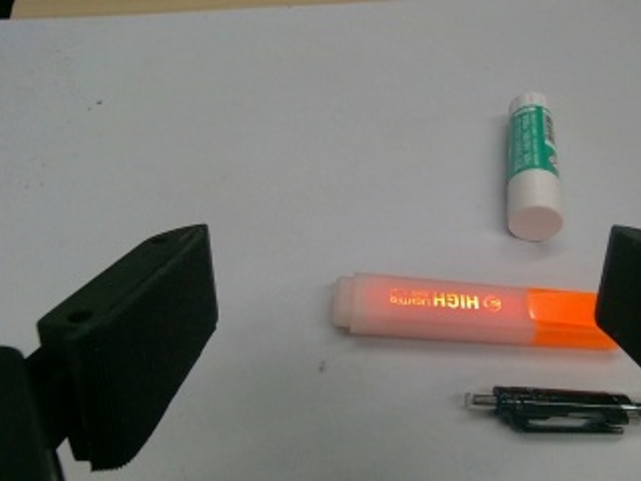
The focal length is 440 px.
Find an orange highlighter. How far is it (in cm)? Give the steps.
Pixel: (469, 309)
Opposite edges: (473, 341), (477, 285)
Size in pixels = √((477 − 473)² + (341 − 285)²) = 56 px
Physical size ≈ 2.3 cm
Distance from the camera = focal length × physical size ÷ size in pixels = 440 × 2.3 ÷ 56 = 18.1 cm
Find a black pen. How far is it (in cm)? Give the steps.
Pixel: (571, 411)
Opposite edges: (576, 431), (577, 391)
Size in pixels = √((577 − 576)² + (431 − 391)²) = 40 px
Physical size ≈ 1.4 cm
Distance from the camera = focal length × physical size ÷ size in pixels = 440 × 1.4 ÷ 40 = 15.4 cm
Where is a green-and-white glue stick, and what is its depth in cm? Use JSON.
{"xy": [533, 167], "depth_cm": 21.8}
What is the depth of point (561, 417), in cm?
16.1
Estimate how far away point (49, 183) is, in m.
0.205
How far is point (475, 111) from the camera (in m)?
0.281
